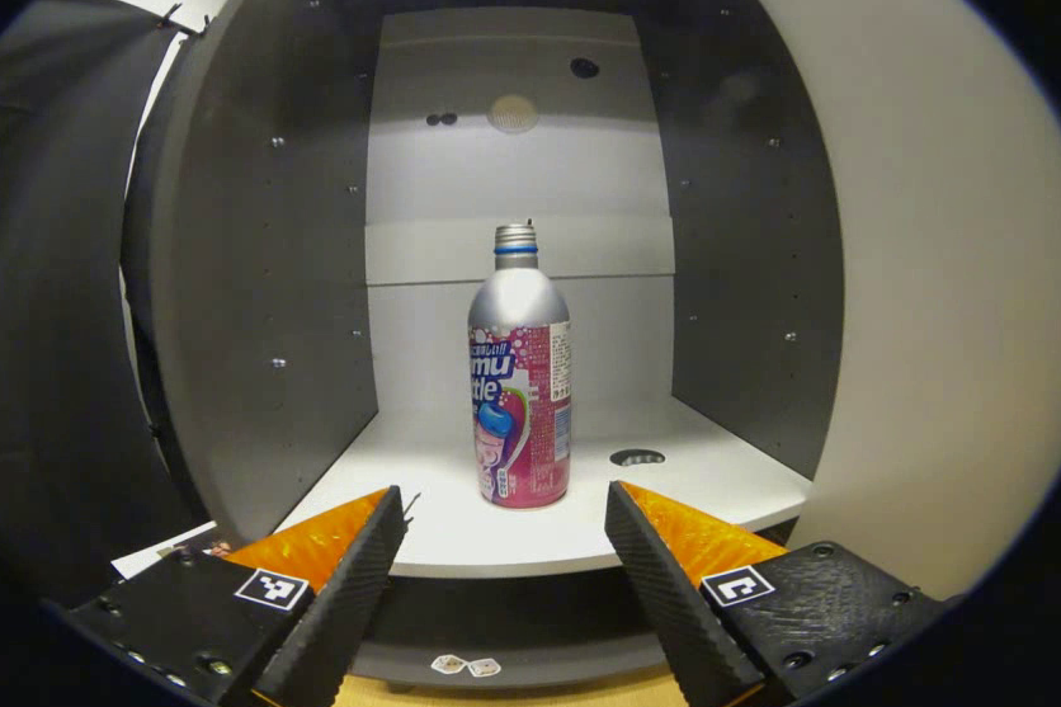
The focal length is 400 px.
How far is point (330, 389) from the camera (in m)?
0.314
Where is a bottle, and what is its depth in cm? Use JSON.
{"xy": [519, 324], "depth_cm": 22.0}
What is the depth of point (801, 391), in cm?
22.8
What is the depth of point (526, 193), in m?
0.429
